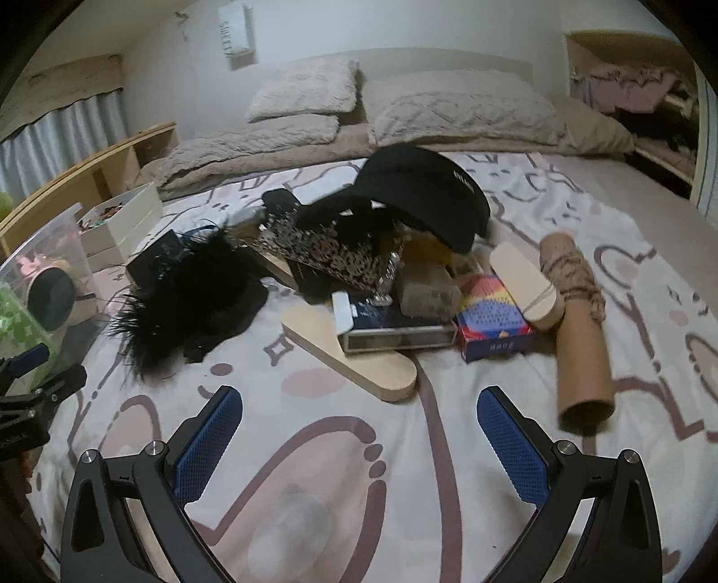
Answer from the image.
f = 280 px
Operator: Estimate depth: the dark book-like box at <395, 332>.
Robot: about 7.8 in
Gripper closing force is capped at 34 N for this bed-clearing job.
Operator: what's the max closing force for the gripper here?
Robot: The gripper closing force is capped at 34 N.
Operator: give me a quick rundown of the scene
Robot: A mixed pile of items sits on a bed with a white, cartoon-patterned sheet, including headwear, small boxes, pale wooden pieces and a fluffy black feathery item. Pillows are lined up at the back of the bed, and there are open shelves on the right. Black gripper fingers with blue pads are visible in the foreground.
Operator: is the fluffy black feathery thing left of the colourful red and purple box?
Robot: Yes, the feathery black item is to the left of that box.
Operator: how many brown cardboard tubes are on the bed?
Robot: There is one brown cardboard tube on the bed.
